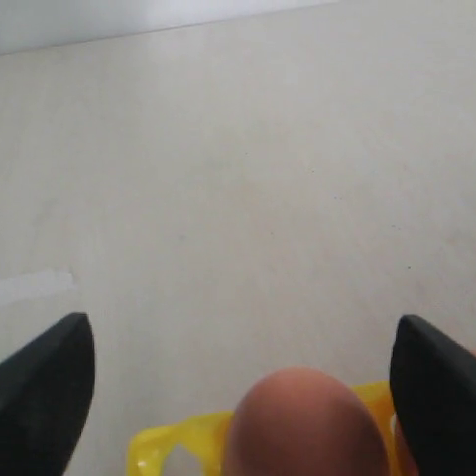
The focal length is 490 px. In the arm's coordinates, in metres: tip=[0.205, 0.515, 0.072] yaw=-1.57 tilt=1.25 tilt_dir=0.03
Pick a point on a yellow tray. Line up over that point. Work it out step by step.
Yellow tray: at (157, 451)
Where the gripper would land: (250, 375)
Gap right in the image ≈ -0.031 m
Gap up in the image ≈ -0.001 m
Image right, in the arm's axes = (cos(yaw), sin(yaw)) = (cos(-1.57), sin(-1.57)) = (0.001, -1.000)
Image up, in the arm's axes = (-sin(yaw), cos(yaw)) = (1.000, 0.001)
Move = gap right * image right + gap up * image up = -0.031 * (0.001, -1.000) + (-0.001) * (1.000, 0.001) = (-0.001, 0.031) m
New position = tip + move = (0.205, 0.515) + (-0.001, 0.031) = (0.204, 0.546) m
Distance to move = sqrt((-0.001)^2 + 0.031^2) = 0.031 m
Lined up to begin with (within 0.02 m)? 0.031 >= 0.02, so no
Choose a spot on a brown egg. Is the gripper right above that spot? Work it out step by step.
Brown egg: at (296, 421)
Where the gripper would land: (250, 375)
Gap right in the image ≈ 0.011 m
Gap up in the image ≈ -0.017 m
Image right, in the arm's axes = (cos(yaw), sin(yaw)) = (cos(-1.57), sin(-1.57)) = (0.001, -1.000)
Image up, in the arm's axes = (-sin(yaw), cos(yaw)) = (1.000, 0.001)
Move = gap right * image right + gap up * image up = 0.011 * (0.001, -1.000) + (-0.017) * (1.000, 0.001) = (-0.017, -0.011) m
New position = tip + move = (0.205, 0.515) + (-0.017, -0.011) = (0.188, 0.504) m
Distance to move = sqrt((-0.017)^2 + (-0.011)^2) = 0.02025 m
Lined up (within 0.02 m)? 0.02025 >= 0.02, so no
